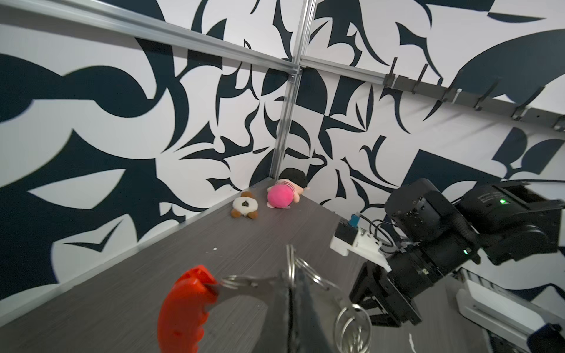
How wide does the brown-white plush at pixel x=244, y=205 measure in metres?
around 0.076m
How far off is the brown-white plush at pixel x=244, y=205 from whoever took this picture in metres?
around 0.601m
